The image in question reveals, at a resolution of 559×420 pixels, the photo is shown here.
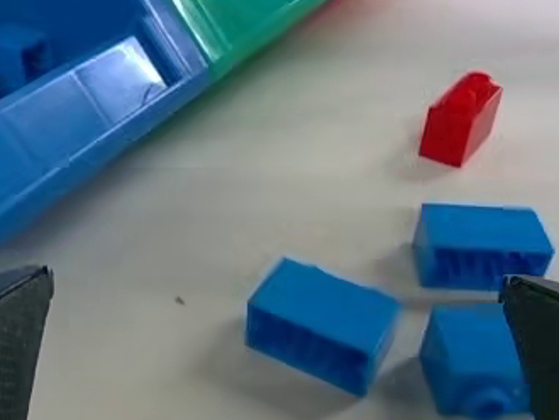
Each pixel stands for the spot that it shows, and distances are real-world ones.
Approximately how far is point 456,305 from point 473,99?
0.278 feet

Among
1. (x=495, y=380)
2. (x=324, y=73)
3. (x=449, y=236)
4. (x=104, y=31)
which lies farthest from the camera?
(x=324, y=73)

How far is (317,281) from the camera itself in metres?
0.167

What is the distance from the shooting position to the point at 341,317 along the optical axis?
6.22 inches

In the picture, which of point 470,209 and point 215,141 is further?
point 215,141

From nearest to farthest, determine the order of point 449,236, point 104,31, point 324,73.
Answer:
point 449,236
point 104,31
point 324,73

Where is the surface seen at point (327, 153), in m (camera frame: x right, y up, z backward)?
(0.017, 0.020, -0.246)

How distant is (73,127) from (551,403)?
0.452ft

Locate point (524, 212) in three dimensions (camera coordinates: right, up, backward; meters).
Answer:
(0.069, -0.001, -0.195)

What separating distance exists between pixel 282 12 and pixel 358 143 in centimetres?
6.2

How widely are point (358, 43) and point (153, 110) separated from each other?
0.499 ft

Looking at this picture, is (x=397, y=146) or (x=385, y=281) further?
(x=397, y=146)

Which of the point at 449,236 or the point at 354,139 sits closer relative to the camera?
the point at 449,236

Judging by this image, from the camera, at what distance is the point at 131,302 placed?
0.587 ft

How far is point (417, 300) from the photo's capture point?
187mm

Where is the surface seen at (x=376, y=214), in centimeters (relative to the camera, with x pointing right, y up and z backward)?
(3.1, -0.2, -21.8)

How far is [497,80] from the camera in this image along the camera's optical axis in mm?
298

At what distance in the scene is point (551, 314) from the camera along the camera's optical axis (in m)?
0.091

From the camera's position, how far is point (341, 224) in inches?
8.39

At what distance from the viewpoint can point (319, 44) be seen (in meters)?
0.322

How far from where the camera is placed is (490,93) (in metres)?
0.246

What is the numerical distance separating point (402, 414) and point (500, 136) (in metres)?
0.142

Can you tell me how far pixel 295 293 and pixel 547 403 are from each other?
7.9 cm
